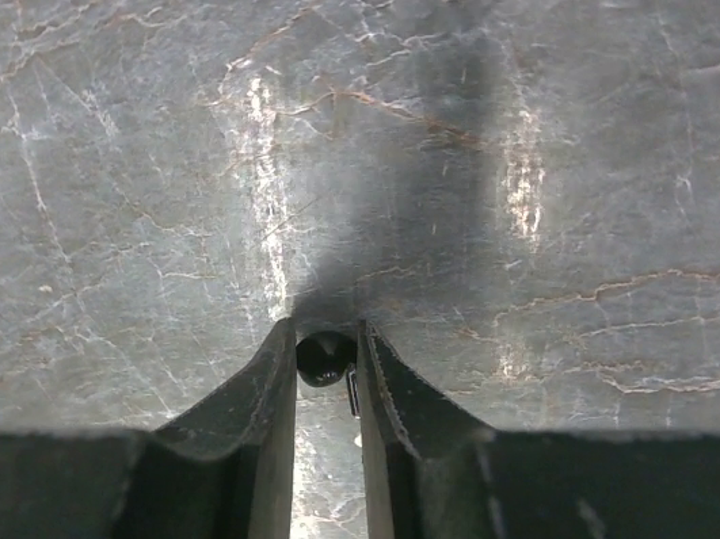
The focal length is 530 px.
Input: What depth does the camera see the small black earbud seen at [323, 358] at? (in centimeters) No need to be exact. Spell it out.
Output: Fifteen centimetres
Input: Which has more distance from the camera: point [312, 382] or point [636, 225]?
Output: Point [312, 382]
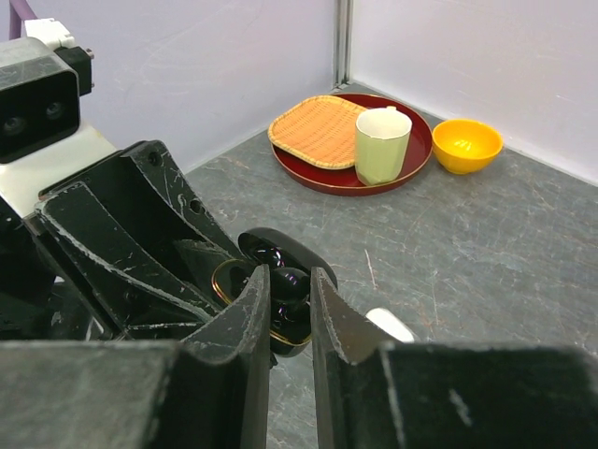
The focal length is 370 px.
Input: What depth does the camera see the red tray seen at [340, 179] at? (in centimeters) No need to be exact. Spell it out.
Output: Sixty-three centimetres
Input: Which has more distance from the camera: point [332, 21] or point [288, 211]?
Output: Point [332, 21]
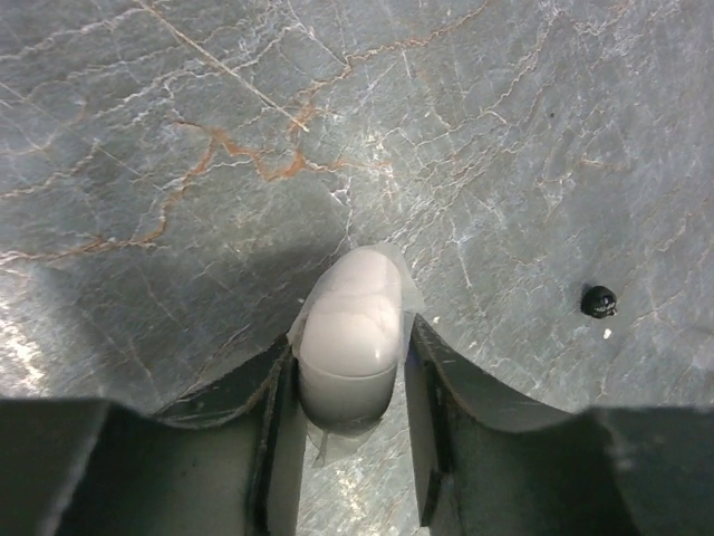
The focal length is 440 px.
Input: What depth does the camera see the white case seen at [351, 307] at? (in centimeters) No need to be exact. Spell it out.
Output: Eleven centimetres
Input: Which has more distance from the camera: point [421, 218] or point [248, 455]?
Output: Point [421, 218]
